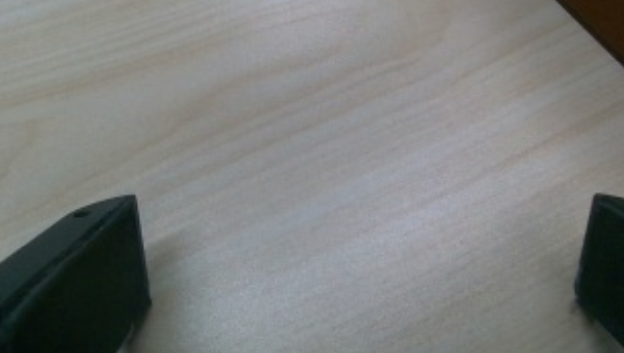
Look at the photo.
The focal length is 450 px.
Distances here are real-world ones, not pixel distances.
### Give me the direct distance from pixel column 202, row 329 to pixel column 257, row 152. Reply in plain English.
Straight-line distance, pixel column 202, row 329 to pixel column 257, row 152: 4.5 centimetres.

### depth of pixel column 212, row 29
Answer in a sentence.
As far as I can tell, pixel column 212, row 29 is 13.6 centimetres from the camera.

### Depth reading at pixel column 380, row 3? Answer in a sentence.
Looking through the camera, pixel column 380, row 3 is about 14.0 centimetres away.

### Estimate the distance that separates pixel column 245, row 325 and pixel column 212, row 29. Answer in a sentence.
The segment joining pixel column 245, row 325 and pixel column 212, row 29 has a length of 8.8 centimetres.

### Depth estimate for pixel column 620, row 317, please. Answer in a sentence.
The depth of pixel column 620, row 317 is 7.7 centimetres.

### Of the two, pixel column 257, row 152 and pixel column 477, row 329, which is closest to the camera? Answer in a sentence.
Checking pixel column 257, row 152 against pixel column 477, row 329, the one with less depth is pixel column 477, row 329.

### how far between pixel column 477, row 329 and pixel column 380, row 3
Answer in a sentence.
The 3D distance between pixel column 477, row 329 and pixel column 380, row 3 comes to 9.9 centimetres.

### Estimate the camera's range to pixel column 202, row 329. Answer in a sentence.
As far as I can tell, pixel column 202, row 329 is 9.8 centimetres from the camera.

